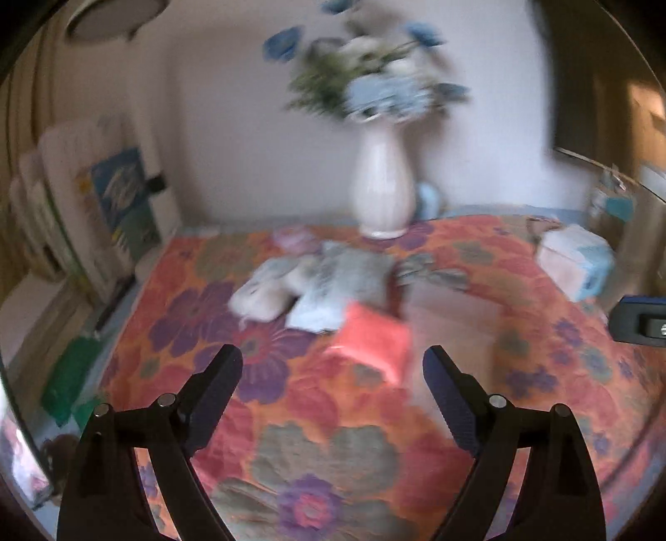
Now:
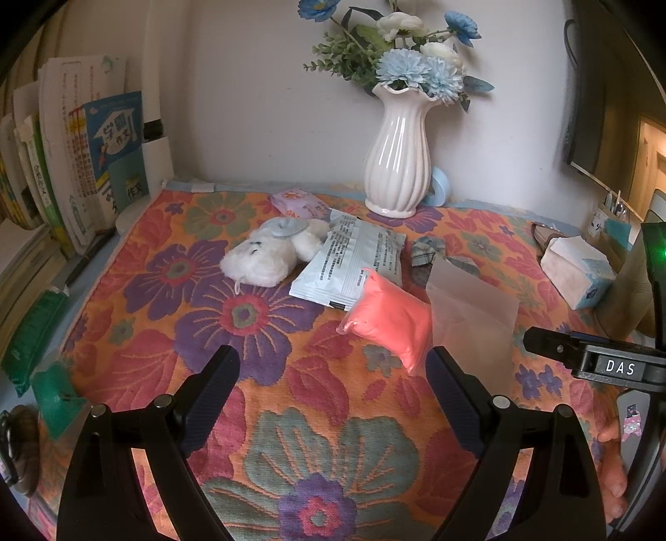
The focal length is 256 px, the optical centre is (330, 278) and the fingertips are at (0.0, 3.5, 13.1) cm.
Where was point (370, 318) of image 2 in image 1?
[353, 342]
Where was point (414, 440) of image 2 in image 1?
[397, 445]
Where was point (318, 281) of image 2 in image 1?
[310, 312]
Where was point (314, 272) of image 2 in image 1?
[307, 304]
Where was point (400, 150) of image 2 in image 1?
[381, 173]
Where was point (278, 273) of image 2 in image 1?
[275, 308]
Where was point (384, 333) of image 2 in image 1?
[367, 353]
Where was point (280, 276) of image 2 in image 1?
[277, 311]
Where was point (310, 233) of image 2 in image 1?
[302, 269]
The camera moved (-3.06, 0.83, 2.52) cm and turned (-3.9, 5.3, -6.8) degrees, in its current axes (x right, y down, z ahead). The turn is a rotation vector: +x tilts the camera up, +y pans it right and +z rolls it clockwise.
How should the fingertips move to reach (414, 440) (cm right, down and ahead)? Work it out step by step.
Match in image 1: (397, 445)
Lens distortion: too large to triangulate
Estimated depth ≈ 11.7 cm
Right of the camera ≈ 4.8 cm
Down from the camera ≈ 9.2 cm
Offset = (right, down, depth) − fingertips = (4.8, 9.2, 11.7) − (0.0, 3.5, 13.1) = (4.8, 5.7, -1.4) cm
Between the fingers? no
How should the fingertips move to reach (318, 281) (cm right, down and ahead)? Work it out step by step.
Match in image 1: (310, 312)
Lens distortion: small
With the camera's turn undone = (310, 312) rotated by (3.9, -5.3, 6.8) degrees = (283, 291)
Parallax in x = 283 − 318 = -35 px
Pixels from centre = 283 − 330 = -47 px
Depth = (focal length × move right − pixels from centre × move ahead) ÷ parallax = (256 × (-3.06) − (-47) × 2.52) ÷ (-35) = (-783.36 − (-118.44)) ÷ (-35) = -664.92 ÷ (-35) = 19.0 cm
Right of the camera = (x − centre x) × depth ÷ focal length = (318 − 330) × 19.0 ÷ 256 = -0.9 cm
Down from the camera = (y − centre y) × depth ÷ focal length = (281 − 278) × 19.0 ÷ 256 = 0.2 cm
Offset = (right, down, depth) − fingertips = (-0.9, 0.2, 19.0) − (0.0, 3.5, 13.1) = (-0.9, -3.3, 5.9) cm
Between the fingers? no
